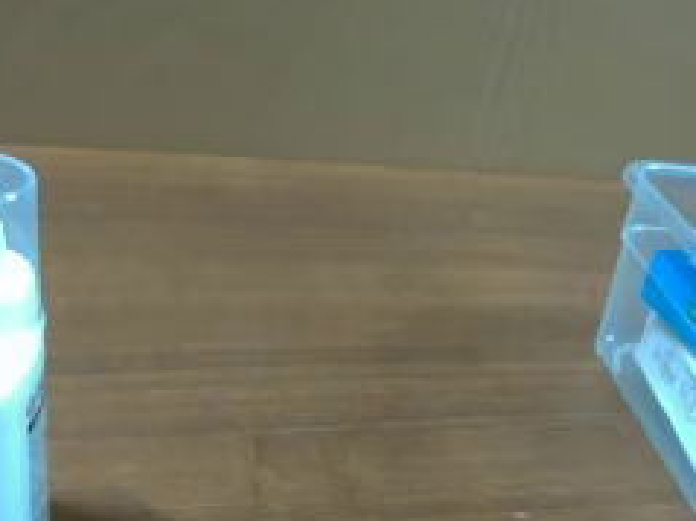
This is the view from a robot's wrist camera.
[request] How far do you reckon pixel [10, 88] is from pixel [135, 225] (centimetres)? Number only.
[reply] 12.8
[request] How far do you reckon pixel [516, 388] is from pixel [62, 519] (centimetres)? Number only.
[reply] 21.3
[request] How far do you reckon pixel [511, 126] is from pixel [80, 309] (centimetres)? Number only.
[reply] 33.5
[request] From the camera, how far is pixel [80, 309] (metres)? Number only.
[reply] 0.446
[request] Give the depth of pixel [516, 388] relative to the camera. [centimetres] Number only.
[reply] 44.4
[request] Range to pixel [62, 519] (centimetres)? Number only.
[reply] 33.4
